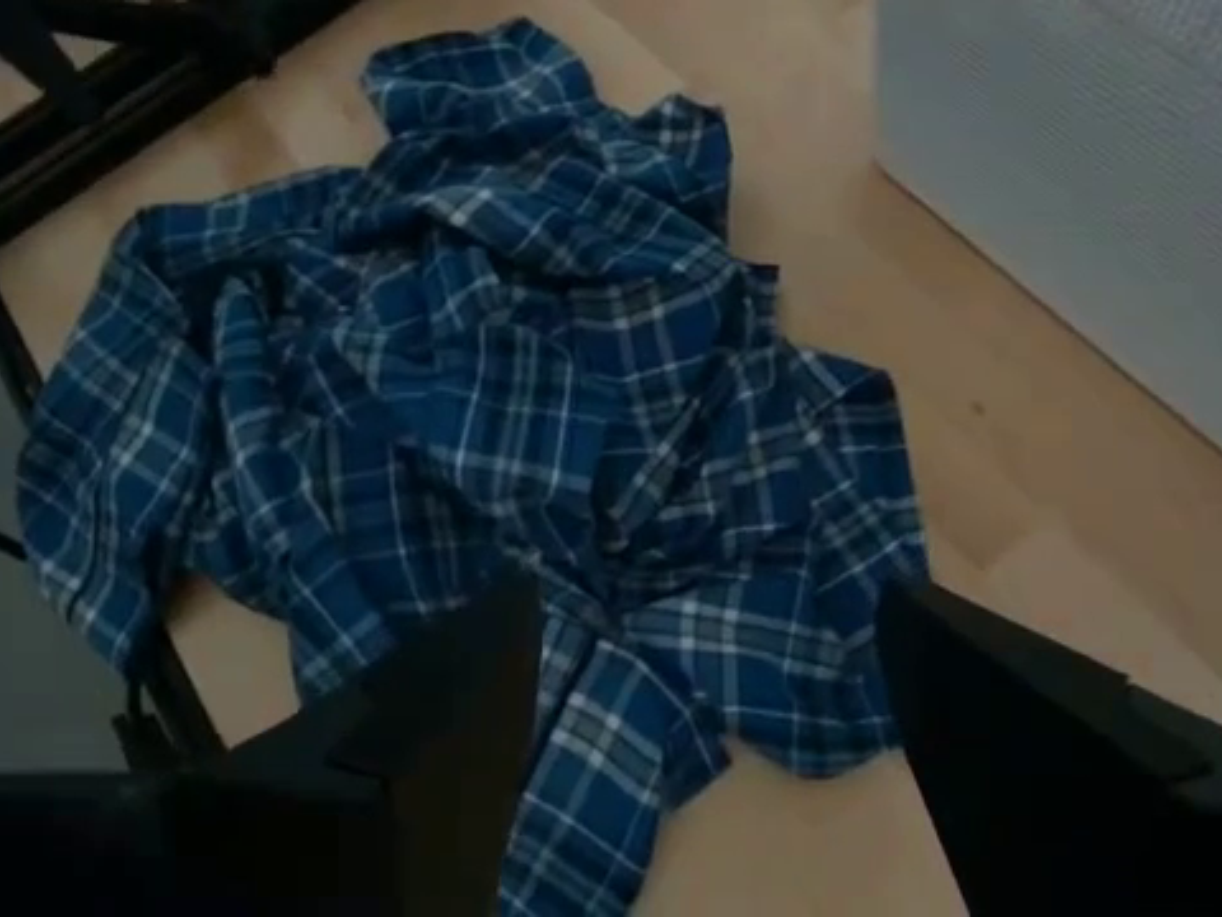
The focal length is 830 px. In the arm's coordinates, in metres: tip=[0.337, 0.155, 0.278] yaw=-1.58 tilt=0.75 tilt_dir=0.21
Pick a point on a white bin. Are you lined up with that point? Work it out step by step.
White bin: pixel (1185, 230)
Going straight down, the gripper lands at: (781, 727)
Gap right in the image: about 0.165 m
Gap up in the image: about 0.174 m
Image right, in the arm's axes = (cos(yaw), sin(yaw)) = (cos(-1.58), sin(-1.58)) = (-0.009, -1.000)
Image up, in the arm's axes = (-sin(yaw), cos(yaw)) = (1.000, -0.009)
Move = gap right * image right + gap up * image up = 0.165 * (-0.009, -1.000) + 0.174 * (1.000, -0.009) = (0.173, -0.167) m
New position = tip + move = (0.337, 0.155) + (0.173, -0.167) = (0.510, -0.012) m
Distance to move = sqrt(0.173^2 + (-0.167)^2) = 0.240 m
Lined up (within 0.02 m)? 0.240 >= 0.02, so no
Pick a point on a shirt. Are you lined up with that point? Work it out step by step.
Shirt: pixel (497, 436)
Going straight down, the gripper lands at: (781, 727)
Gap right in the image: about -0.103 m
Gap up in the image: about 0.107 m
Image right, in the arm's axes = (cos(yaw), sin(yaw)) = (cos(-1.58), sin(-1.58)) = (-0.009, -1.000)
Image up, in the arm's axes = (-sin(yaw), cos(yaw)) = (1.000, -0.009)
Move = gap right * image right + gap up * image up = -0.103 * (-0.009, -1.000) + 0.107 * (1.000, -0.009) = (0.108, 0.102) m
New position = tip + move = (0.337, 0.155) + (0.108, 0.102) = (0.445, 0.257) m
Distance to move = sqrt(0.108^2 + 0.102^2) = 0.149 m
Lined up (within 0.02 m)? 0.149 >= 0.02, so no
